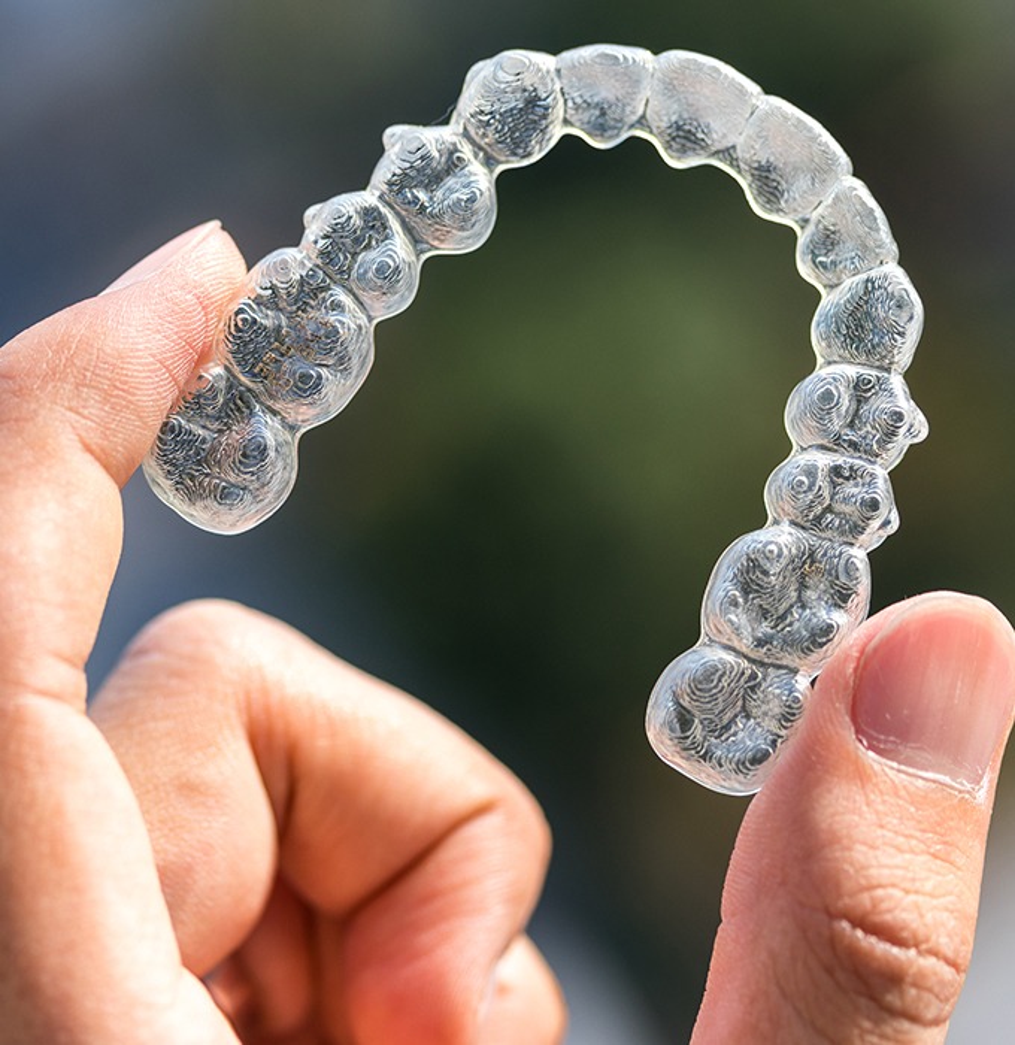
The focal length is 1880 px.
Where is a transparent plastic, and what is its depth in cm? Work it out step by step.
Location: (456, 211)
Opposite edges: (306, 223), (891, 497)
Size in pixels = √((891 - 306)² + (497 - 223)²) = 646 px
Physical size ≈ 5.2 cm
Distance from the camera = focal length × physical size / size in pixels = 1880 × 5.2 / 646 = 15.1 cm
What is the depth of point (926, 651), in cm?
13.7
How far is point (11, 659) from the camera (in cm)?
13.1
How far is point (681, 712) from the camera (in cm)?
14.6
